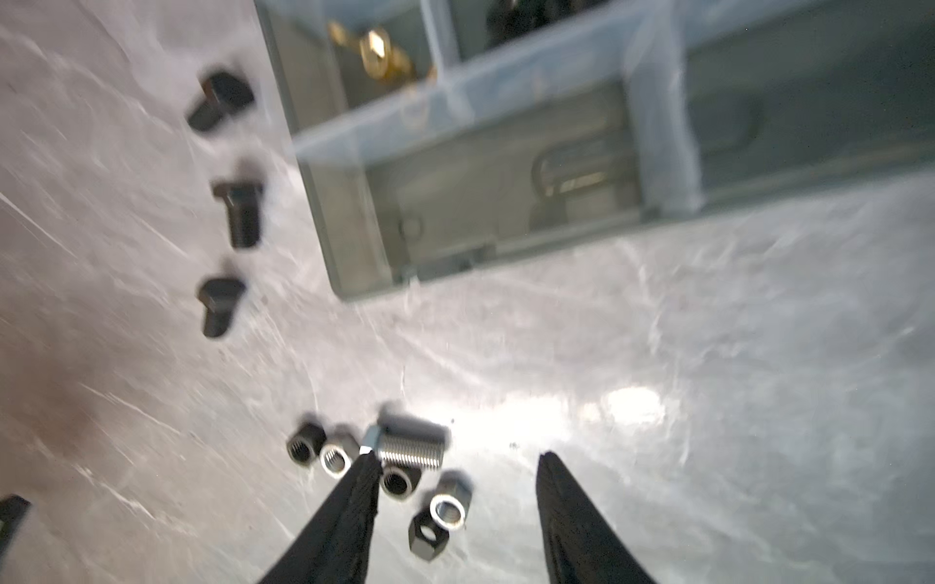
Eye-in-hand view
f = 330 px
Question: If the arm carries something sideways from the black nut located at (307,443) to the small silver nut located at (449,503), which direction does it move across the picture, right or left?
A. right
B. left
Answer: A

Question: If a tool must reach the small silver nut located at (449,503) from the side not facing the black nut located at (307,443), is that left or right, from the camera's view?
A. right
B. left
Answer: A

